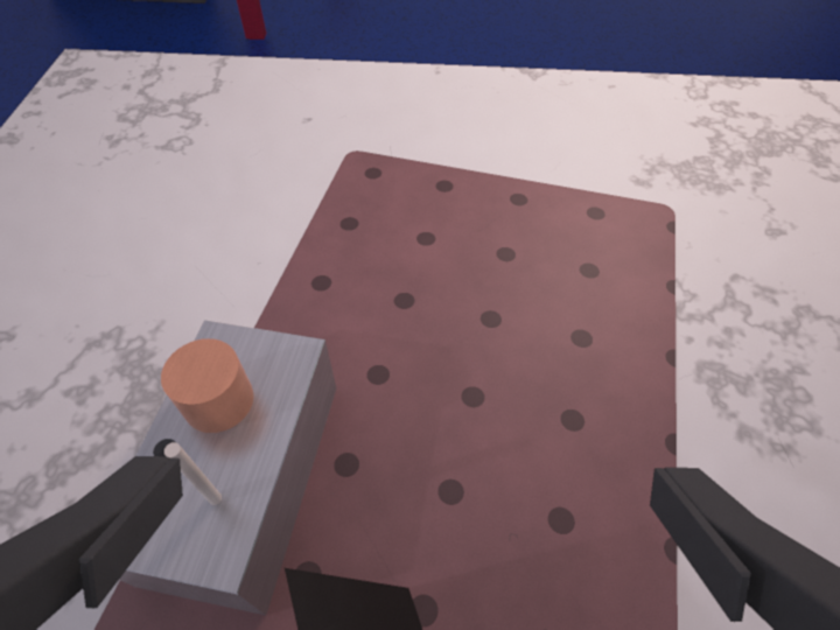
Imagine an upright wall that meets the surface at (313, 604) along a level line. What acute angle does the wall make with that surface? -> 20°
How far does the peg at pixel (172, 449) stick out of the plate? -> 0.047 m
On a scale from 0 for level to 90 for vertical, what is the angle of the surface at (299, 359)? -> 0°
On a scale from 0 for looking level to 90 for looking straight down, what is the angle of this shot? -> 54°
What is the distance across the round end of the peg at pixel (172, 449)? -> 0.005 m
